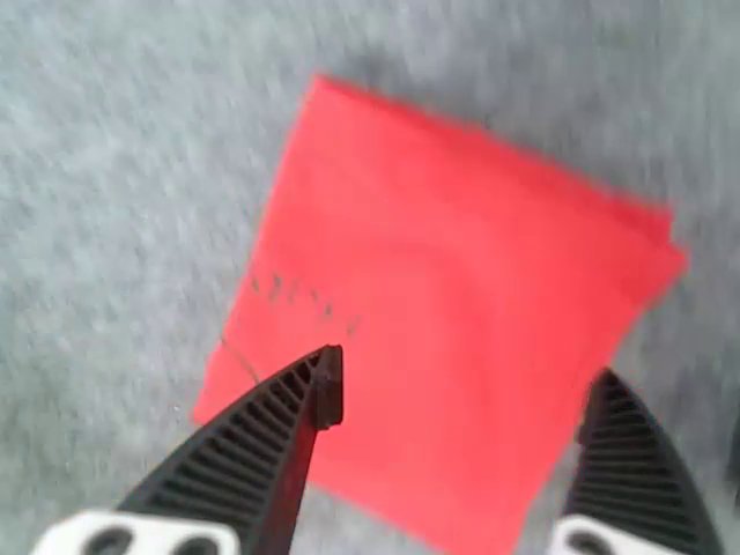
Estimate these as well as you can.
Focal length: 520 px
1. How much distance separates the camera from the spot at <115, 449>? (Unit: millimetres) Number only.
260
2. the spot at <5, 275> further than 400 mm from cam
No
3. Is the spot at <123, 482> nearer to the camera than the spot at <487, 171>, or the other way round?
spot at <487, 171>
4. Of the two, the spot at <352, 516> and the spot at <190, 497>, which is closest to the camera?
spot at <190, 497>
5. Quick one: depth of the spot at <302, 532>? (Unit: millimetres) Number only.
256
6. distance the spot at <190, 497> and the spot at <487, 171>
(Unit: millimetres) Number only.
172
